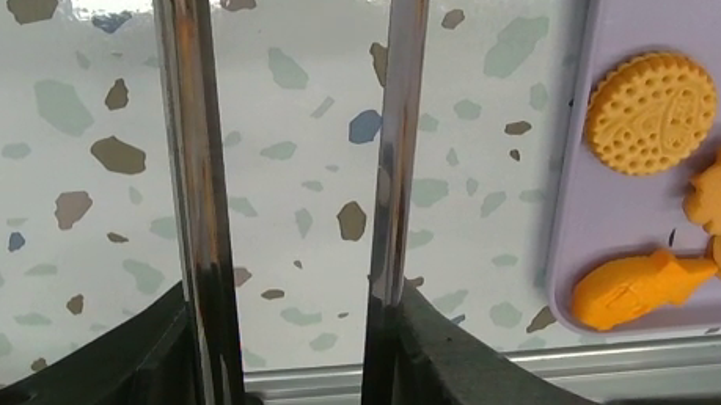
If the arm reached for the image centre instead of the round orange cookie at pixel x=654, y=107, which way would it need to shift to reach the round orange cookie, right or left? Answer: right
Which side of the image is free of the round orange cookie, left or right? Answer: left
